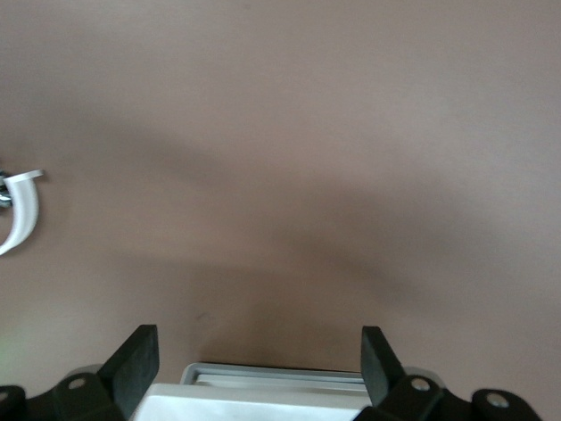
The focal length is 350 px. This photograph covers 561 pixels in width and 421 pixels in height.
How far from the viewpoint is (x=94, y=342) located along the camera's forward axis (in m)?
0.491

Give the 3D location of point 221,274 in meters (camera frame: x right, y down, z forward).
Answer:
(-0.077, 0.084, 0.453)

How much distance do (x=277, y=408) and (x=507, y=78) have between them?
403mm

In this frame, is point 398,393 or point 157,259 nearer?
point 398,393

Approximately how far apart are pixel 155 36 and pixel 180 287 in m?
0.303

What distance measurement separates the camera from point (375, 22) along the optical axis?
0.359 metres

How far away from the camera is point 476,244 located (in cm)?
43.9

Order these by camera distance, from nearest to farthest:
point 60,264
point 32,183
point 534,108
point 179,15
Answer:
point 179,15 → point 534,108 → point 32,183 → point 60,264

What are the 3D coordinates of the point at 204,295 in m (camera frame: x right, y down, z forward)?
(-0.102, 0.115, 0.464)

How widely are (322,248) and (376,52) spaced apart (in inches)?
9.22

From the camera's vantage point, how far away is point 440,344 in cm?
48.9

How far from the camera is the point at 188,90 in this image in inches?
15.00

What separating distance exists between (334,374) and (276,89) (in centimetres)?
40.1

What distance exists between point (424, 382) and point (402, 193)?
339mm

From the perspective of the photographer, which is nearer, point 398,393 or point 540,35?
point 398,393

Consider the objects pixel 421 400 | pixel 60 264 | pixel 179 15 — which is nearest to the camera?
pixel 421 400

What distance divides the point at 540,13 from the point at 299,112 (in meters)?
0.265

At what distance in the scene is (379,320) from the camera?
476 millimetres

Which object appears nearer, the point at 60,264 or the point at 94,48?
the point at 94,48

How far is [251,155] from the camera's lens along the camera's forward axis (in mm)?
403

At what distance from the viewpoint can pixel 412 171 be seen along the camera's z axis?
40.9 centimetres

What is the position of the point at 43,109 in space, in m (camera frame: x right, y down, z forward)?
(-0.268, -0.114, 0.388)

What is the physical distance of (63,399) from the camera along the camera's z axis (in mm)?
98
